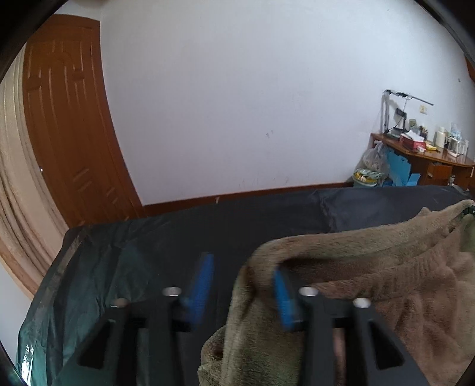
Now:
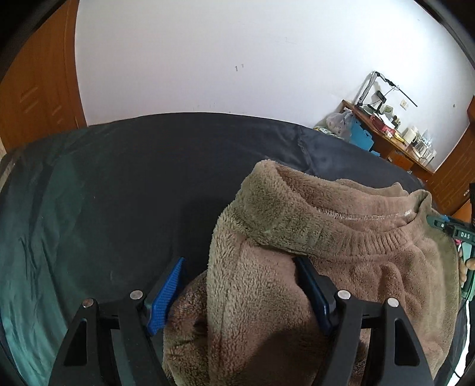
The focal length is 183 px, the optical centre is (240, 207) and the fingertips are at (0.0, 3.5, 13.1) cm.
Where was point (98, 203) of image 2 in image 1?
[161, 279]
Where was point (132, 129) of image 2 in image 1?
[185, 219]
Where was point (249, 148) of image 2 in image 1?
[275, 223]
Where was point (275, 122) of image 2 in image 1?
[298, 193]
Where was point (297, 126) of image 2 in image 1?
[318, 190]
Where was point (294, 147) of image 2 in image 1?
[316, 212]
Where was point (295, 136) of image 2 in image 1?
[317, 201]
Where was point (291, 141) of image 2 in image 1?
[314, 207]
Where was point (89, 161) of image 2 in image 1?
[151, 247]
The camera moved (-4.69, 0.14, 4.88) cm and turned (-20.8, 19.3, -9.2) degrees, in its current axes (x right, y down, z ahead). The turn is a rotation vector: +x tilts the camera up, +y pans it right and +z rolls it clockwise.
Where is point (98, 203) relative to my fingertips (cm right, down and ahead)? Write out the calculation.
Match in image 1: (161, 279)
Lens distortion: too large to triangulate
Depth ≈ 14.5 cm
Right of the camera ≈ -14.6 cm
Down from the camera ≈ -0.5 cm
Offset = (right, down, depth) - fingertips = (-14.6, -0.5, 14.5) - (0.0, 3.5, 13.1) = (-14.6, -4.0, 1.4) cm
Between the fingers? no
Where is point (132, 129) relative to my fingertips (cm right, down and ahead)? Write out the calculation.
Match in image 1: (185, 219)
Lens distortion: too large to triangulate
Depth ≈ 21.3 cm
Right of the camera ≈ -15.7 cm
Down from the camera ≈ -11.4 cm
Offset = (right, down, depth) - fingertips = (-15.7, -11.4, 21.3) - (0.0, 3.5, 13.1) = (-15.7, -14.9, 8.2) cm
Between the fingers? no
